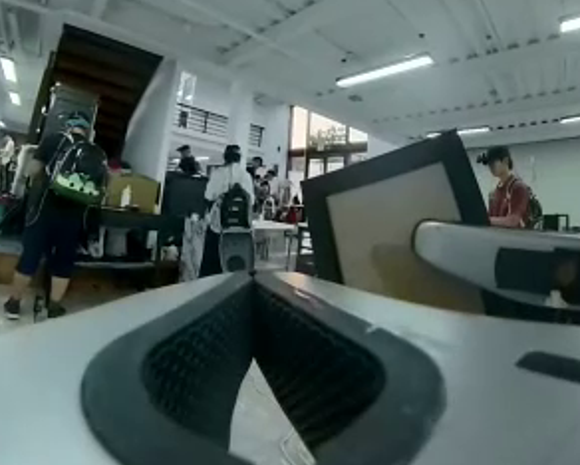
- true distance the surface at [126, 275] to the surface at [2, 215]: 149 cm
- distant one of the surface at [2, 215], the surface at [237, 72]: the surface at [237, 72]
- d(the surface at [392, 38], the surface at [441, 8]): 65 cm
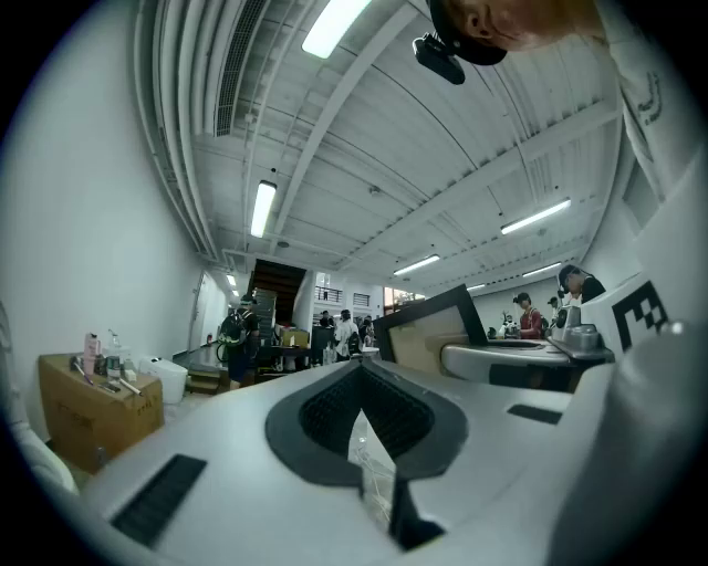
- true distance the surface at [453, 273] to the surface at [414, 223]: 311 cm
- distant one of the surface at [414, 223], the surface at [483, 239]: the surface at [483, 239]
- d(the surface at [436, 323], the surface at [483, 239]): 370 cm
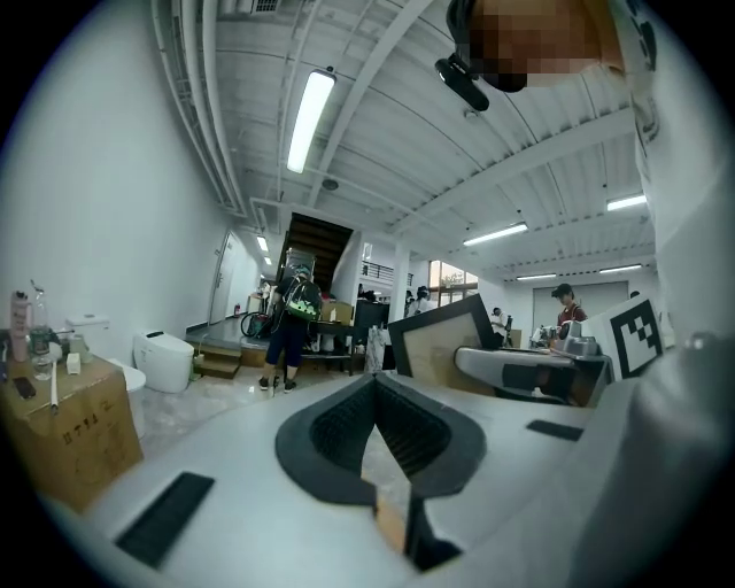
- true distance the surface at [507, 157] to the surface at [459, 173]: 59 cm
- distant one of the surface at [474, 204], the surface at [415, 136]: the surface at [474, 204]
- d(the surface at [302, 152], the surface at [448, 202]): 190 cm
